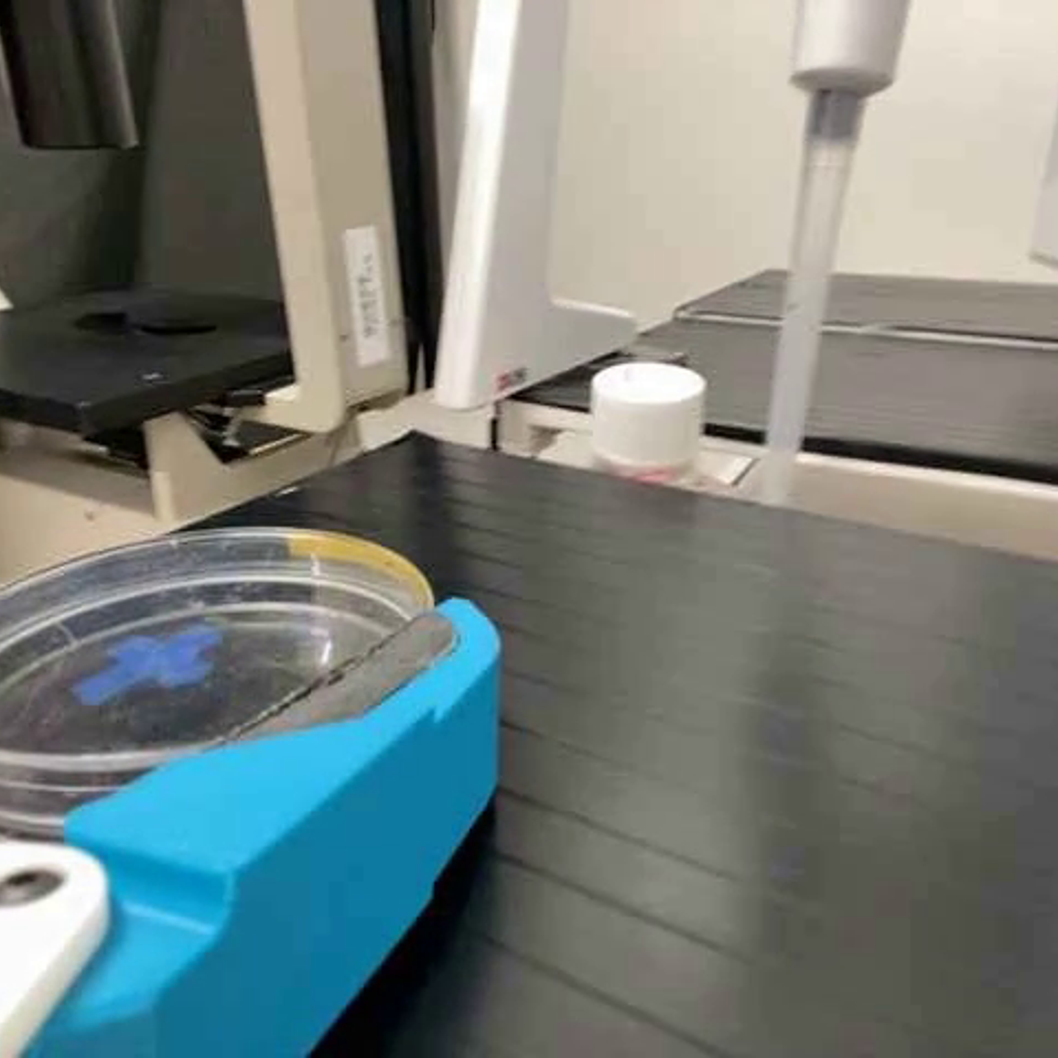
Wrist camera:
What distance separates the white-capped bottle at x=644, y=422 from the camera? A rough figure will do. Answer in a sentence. The white-capped bottle at x=644, y=422 sits 36 centimetres from the camera.
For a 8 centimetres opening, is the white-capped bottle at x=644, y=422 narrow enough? yes
